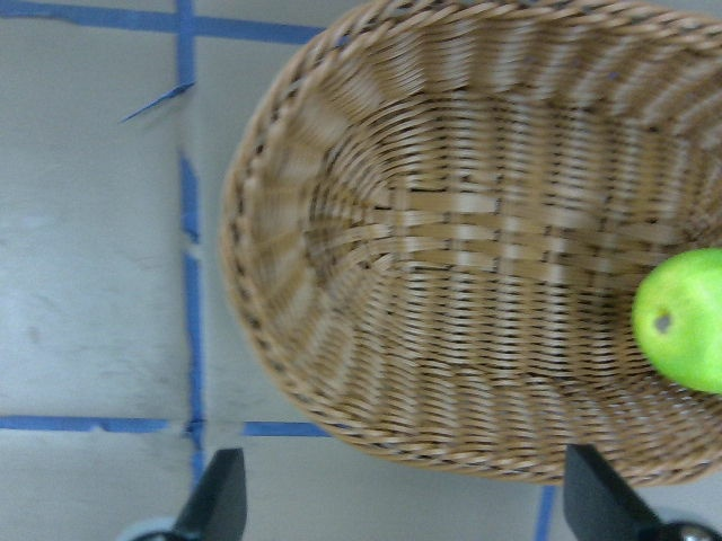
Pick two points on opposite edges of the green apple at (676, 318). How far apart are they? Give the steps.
True size ≈ 6.8 cm
Edges: (676, 255), (676, 381)
Apparent size = 381 - 255 = 126 px
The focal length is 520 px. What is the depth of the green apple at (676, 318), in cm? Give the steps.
Depth = focal length · true size / apparent size = 520 · 6.8 / 126 = 28.1 cm
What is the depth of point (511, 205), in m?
0.306
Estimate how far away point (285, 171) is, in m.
0.255
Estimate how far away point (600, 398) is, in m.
0.325
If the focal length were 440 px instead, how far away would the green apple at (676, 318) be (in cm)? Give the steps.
Depth = focal length · true size / apparent size = 440 · 6.8 / 126 = 23.7 cm
